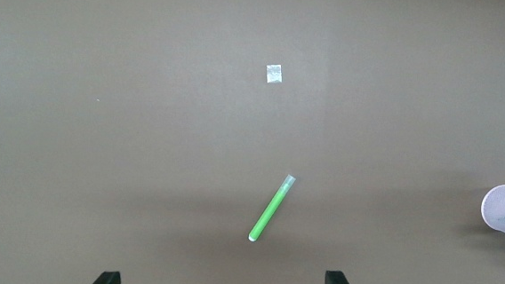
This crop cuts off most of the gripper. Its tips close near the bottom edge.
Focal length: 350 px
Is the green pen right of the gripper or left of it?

Right

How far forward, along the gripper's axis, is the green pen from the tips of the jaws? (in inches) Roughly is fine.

16 inches

